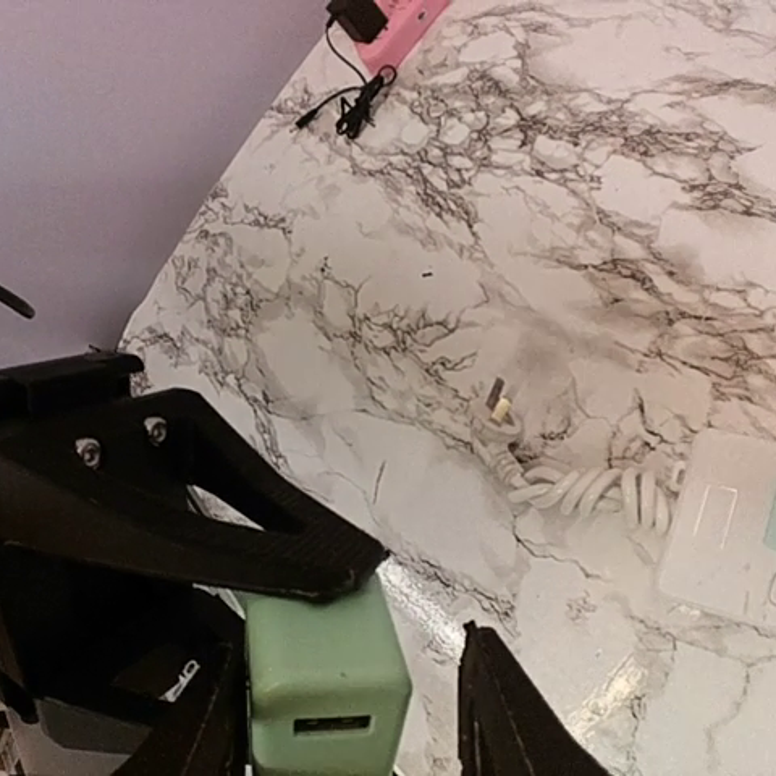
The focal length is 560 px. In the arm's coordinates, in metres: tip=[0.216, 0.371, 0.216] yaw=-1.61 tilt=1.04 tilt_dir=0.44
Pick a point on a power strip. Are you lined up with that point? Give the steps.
Power strip: at (767, 540)
Where the gripper would land if it went straight down: (342, 666)
Gap right in the picture: about 0.090 m
Gap up in the picture: about 0.022 m
Picture right, in the arm's axes = (cos(yaw), sin(yaw)) = (cos(-1.61), sin(-1.61)) = (-0.039, -0.999)
Picture up, in the arm's axes = (-sin(yaw), cos(yaw)) = (0.999, -0.039)
Move = gap right * picture right + gap up * picture up = 0.090 * (-0.039, -0.999) + 0.022 * (0.999, -0.039) = (0.018, -0.091) m
New position = tip + move = (0.216, 0.371) + (0.018, -0.091) = (0.234, 0.280) m
Distance to move = sqrt(0.018^2 + (-0.091)^2) = 0.093 m
Lined up (within 0.02 m)? 0.093 >= 0.02, so no
